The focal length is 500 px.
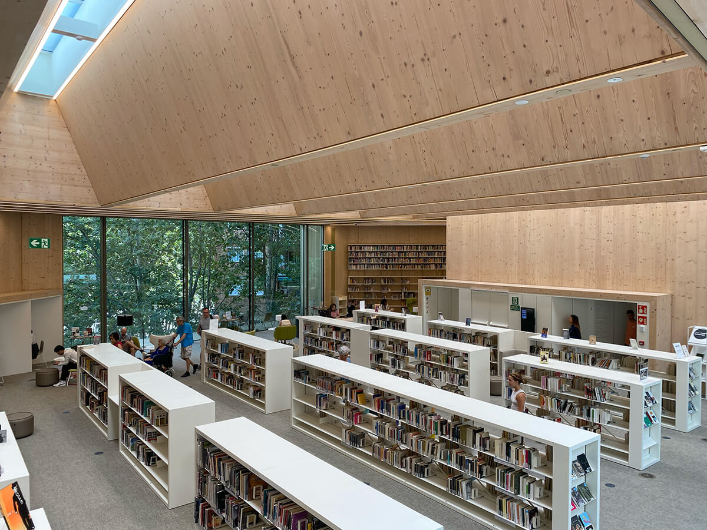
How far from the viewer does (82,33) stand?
21.9 ft

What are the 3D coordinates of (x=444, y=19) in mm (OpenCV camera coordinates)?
(671, -1808, 3711)

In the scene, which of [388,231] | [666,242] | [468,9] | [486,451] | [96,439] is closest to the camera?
[468,9]

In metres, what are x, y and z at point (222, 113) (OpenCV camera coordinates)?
(-1.58, -1.83, 6.07)

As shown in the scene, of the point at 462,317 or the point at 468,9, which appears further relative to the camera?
the point at 462,317

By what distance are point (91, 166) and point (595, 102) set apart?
32.9 feet

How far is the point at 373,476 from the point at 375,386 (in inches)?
46.9

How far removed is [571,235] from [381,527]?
11.6 m

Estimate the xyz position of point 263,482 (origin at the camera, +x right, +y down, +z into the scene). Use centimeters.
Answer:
(-87, 209, 485)

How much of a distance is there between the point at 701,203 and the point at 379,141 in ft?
31.5

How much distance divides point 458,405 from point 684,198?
776cm

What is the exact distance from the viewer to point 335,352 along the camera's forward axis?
1298 cm

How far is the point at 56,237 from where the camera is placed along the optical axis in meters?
13.4

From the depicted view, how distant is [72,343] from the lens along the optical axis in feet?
46.2

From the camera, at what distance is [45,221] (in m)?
13.2

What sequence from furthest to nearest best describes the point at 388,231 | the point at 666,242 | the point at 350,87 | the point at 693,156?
the point at 388,231, the point at 666,242, the point at 693,156, the point at 350,87

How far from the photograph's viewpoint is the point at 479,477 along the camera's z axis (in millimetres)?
5688

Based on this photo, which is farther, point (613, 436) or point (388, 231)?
point (388, 231)

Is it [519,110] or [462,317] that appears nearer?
[519,110]

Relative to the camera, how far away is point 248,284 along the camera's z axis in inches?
679

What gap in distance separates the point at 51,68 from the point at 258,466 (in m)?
8.81

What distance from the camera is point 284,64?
15.8 feet

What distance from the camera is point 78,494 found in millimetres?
6328
